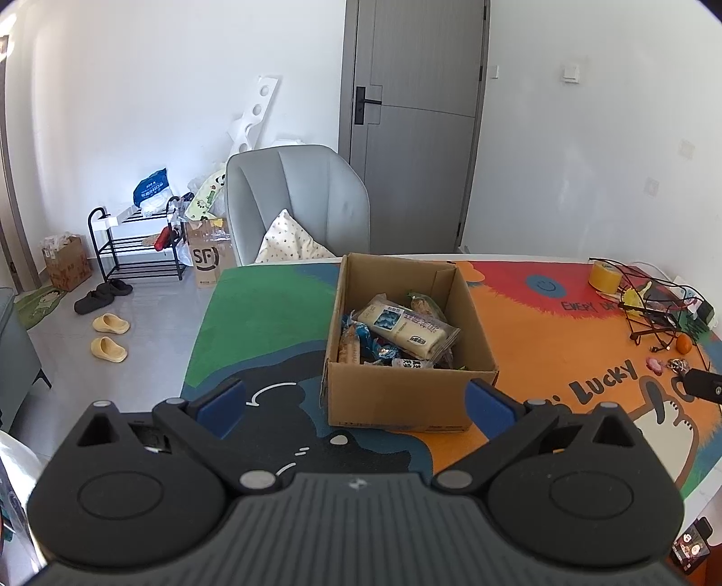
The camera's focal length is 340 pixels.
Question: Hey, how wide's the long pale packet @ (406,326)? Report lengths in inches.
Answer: 1.8 inches.

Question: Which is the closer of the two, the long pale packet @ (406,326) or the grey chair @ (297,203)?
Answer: The long pale packet.

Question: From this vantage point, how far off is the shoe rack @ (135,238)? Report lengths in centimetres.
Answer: 183.1 centimetres.

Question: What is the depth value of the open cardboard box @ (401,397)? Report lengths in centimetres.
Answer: 28.9 centimetres.

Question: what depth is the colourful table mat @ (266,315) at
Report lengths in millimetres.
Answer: 485 millimetres.

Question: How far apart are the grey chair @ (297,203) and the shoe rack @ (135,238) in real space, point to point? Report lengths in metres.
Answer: 1.533 metres.

